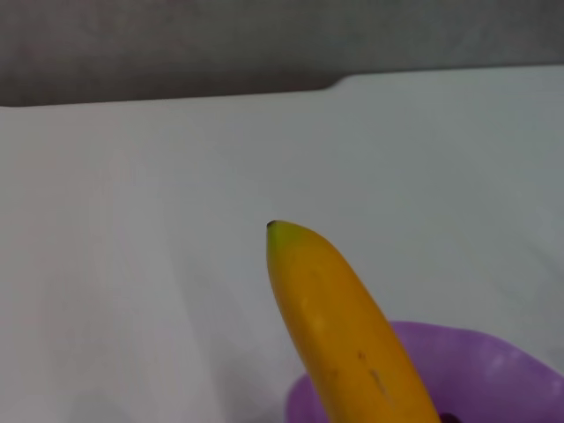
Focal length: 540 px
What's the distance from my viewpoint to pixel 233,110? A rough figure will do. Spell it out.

Five hundred three millimetres.

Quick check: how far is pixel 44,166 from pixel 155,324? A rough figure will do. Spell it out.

One hundred sixty-two millimetres.

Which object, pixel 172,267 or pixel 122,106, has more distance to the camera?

Pixel 122,106.

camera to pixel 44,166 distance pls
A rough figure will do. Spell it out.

Four hundred nine millimetres.

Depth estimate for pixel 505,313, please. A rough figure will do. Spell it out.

Four hundred millimetres.

